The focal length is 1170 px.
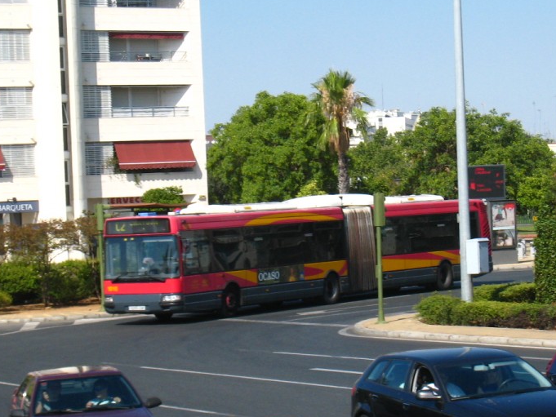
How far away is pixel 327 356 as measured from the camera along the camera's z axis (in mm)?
25944

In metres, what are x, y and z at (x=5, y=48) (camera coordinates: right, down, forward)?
(-13.88, -8.14, 60.01)

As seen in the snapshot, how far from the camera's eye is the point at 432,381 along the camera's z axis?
13760 mm

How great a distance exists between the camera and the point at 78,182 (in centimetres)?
6103

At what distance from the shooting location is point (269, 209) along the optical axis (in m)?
39.2

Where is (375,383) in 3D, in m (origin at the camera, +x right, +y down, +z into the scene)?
(1.24, 2.21, 14.66)

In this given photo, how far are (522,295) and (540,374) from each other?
18.0 m

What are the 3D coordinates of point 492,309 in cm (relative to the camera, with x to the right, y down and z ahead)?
(541, 255, 2929)

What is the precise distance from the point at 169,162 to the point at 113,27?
7.63 m

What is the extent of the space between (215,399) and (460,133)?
13332mm

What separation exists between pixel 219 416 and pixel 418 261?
82.9ft

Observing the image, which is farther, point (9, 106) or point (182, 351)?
point (9, 106)

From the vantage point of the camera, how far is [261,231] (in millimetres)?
38259

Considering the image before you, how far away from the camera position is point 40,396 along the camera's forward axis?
1440cm

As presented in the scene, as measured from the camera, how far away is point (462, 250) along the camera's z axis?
31.5 meters

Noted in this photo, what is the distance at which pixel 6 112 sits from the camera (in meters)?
60.1

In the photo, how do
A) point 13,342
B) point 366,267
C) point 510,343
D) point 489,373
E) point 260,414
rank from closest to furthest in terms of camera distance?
point 489,373, point 260,414, point 510,343, point 13,342, point 366,267

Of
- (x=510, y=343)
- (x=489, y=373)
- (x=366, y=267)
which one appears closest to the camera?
(x=489, y=373)

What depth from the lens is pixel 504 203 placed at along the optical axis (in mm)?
72135

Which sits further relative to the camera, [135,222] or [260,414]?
[135,222]

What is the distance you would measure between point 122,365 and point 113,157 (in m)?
36.8

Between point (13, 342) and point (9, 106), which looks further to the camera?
point (9, 106)

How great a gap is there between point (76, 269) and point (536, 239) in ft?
66.6
